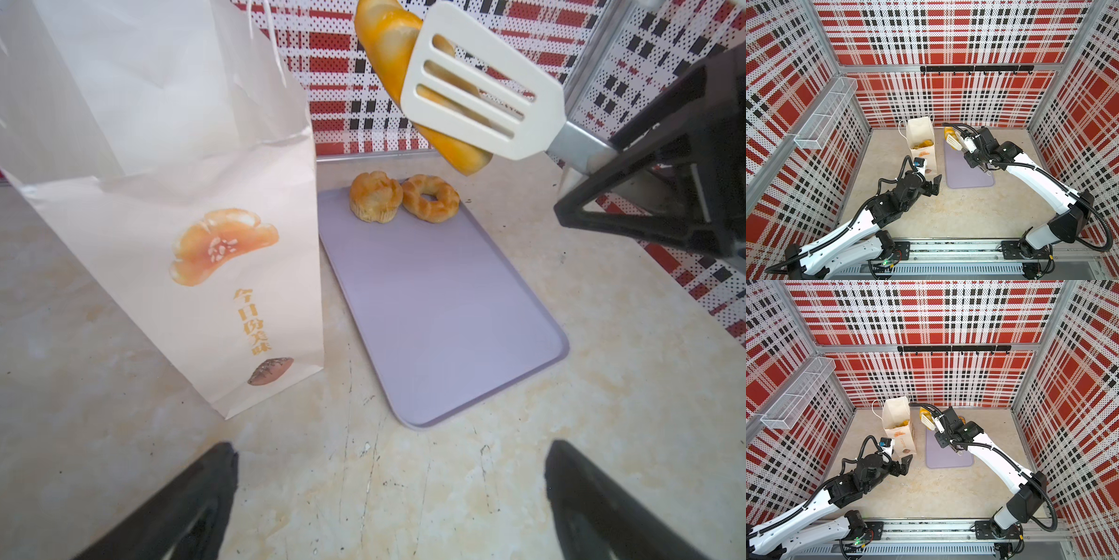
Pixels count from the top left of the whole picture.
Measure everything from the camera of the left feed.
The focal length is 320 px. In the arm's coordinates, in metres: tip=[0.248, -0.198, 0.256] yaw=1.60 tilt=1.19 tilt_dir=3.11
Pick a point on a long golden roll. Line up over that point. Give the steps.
Long golden roll: at (389, 53)
Where the gripper would land: (342, 540)
Offset right in the image ≈ -0.007 m (as if seen from straight overhead; perspective puts the point's pixel right of the landing spot)
Offset up in the image ≈ 0.182 m
Image right, in the arm's axes = (cos(yaw), sin(yaw)) = (cos(1.60), sin(1.60)) = (-0.029, 1.000)
Image up, in the arm's axes = (-sin(yaw), cos(yaw)) = (-1.000, -0.029)
Move = offset right · image right + offset up · image up = -0.007 · (-0.029, 1.000) + 0.182 · (-1.000, -0.029) = (-0.182, -0.012) m
New position = tip + move = (0.248, -0.198) + (-0.182, -0.012) = (0.066, -0.210) m
Length of the move = √((-0.182)² + (-0.012)²) = 0.182 m
Lined up before the move (within 0.02 m)? 0.182 ≥ 0.02, so no
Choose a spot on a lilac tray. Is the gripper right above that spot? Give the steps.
Lilac tray: at (441, 303)
Where the gripper would land: (342, 540)
Offset right in the image ≈ 0.114 m
Offset up in the image ≈ 0.245 m
Image right, in the arm's axes = (cos(yaw), sin(yaw)) = (cos(1.60), sin(1.60)) = (-0.029, 1.000)
Image up, in the arm's axes = (-sin(yaw), cos(yaw)) = (-1.000, -0.029)
Move = offset right · image right + offset up · image up = 0.114 · (-0.029, 1.000) + 0.245 · (-1.000, -0.029) = (-0.248, 0.107) m
New position = tip + move = (0.248, -0.198) + (-0.248, 0.107) = (0.000, -0.091) m
Length of the move = √((-0.248)² + 0.107²) = 0.270 m
Lined up (within 0.02 m)? 0.270 ≥ 0.02, so no
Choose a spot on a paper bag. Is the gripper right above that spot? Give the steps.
Paper bag: at (162, 196)
Where the gripper would land: (342, 540)
Offset right in the image ≈ -0.099 m
Offset up in the image ≈ 0.092 m
Image right, in the arm's axes = (cos(yaw), sin(yaw)) = (cos(1.60), sin(1.60)) = (-0.029, 1.000)
Image up, in the arm's axes = (-sin(yaw), cos(yaw)) = (-1.000, -0.029)
Move = offset right · image right + offset up · image up = -0.099 · (-0.029, 1.000) + 0.092 · (-1.000, -0.029) = (-0.089, -0.102) m
New position = tip + move = (0.248, -0.198) + (-0.089, -0.102) = (0.159, -0.300) m
Length of the move = √((-0.089)² + (-0.102)²) = 0.135 m
Lined up (within 0.02 m)? 0.135 ≥ 0.02, so no
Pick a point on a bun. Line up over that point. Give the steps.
Bun: at (375, 196)
Where the gripper would land: (342, 540)
Offset right in the image ≈ 0.011 m
Offset up in the image ≈ 0.388 m
Image right, in the arm's axes = (cos(yaw), sin(yaw)) = (cos(1.60), sin(1.60)) = (-0.029, 1.000)
Image up, in the arm's axes = (-sin(yaw), cos(yaw)) = (-1.000, -0.029)
Move = offset right · image right + offset up · image up = 0.011 · (-0.029, 1.000) + 0.388 · (-1.000, -0.029) = (-0.388, 0.000) m
New position = tip + move = (0.248, -0.198) + (-0.388, 0.000) = (-0.140, -0.198) m
Length of the move = √((-0.388)² + 0.000²) = 0.388 m
Lined up before the move (within 0.02 m)? 0.388 ≥ 0.02, so no
